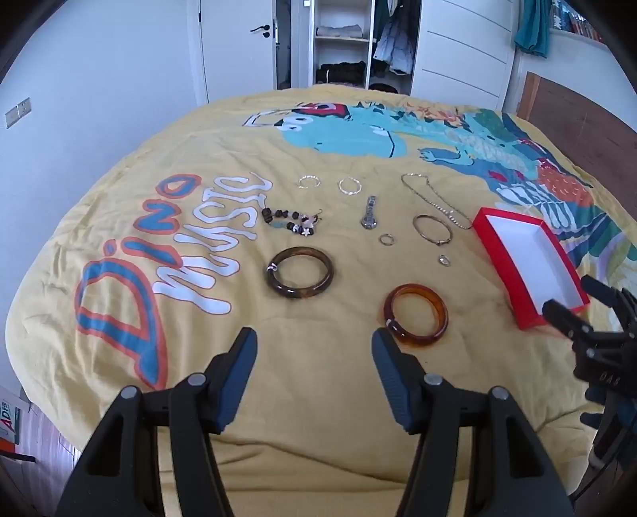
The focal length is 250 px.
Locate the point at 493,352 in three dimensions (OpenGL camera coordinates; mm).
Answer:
(220, -103, -230)

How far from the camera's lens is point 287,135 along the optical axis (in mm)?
499

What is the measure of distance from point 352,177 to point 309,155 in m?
0.105

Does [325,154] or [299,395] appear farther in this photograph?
[325,154]

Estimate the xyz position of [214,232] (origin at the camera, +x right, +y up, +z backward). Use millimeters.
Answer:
(-134, 49, -306)

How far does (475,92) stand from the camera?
42.36 inches

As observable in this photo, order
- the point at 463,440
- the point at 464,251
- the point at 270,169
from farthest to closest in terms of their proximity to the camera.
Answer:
the point at 270,169 > the point at 464,251 > the point at 463,440

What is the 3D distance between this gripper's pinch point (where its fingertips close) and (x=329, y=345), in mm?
119

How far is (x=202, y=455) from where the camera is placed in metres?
0.044

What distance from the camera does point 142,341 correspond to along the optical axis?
0.683 ft

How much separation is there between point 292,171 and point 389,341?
0.380 metres

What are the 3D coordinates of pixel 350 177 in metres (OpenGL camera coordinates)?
(0.063, 0.161, -0.408)

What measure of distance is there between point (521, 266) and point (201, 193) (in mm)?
558

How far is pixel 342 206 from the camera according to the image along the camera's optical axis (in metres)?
0.364

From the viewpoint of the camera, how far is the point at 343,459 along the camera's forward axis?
0.552 feet

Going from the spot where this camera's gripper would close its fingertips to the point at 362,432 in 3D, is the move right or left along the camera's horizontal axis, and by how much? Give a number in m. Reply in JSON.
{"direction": "right", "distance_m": 0.043}

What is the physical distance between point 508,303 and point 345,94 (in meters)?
0.902

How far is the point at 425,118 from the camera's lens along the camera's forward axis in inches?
26.38

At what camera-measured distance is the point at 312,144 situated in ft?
1.552

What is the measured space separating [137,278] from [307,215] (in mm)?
251

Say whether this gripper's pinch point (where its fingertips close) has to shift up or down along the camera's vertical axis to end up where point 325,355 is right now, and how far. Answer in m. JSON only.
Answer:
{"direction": "down", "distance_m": 0.052}

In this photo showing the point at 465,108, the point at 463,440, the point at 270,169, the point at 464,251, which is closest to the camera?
the point at 463,440

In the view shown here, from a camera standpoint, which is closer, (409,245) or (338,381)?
(338,381)

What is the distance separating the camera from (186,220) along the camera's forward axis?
31.7 centimetres

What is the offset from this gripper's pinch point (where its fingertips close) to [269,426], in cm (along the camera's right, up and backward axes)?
(-4.1, -10.5, -5.2)

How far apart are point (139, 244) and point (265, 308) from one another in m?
0.214

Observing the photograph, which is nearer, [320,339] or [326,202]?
[320,339]
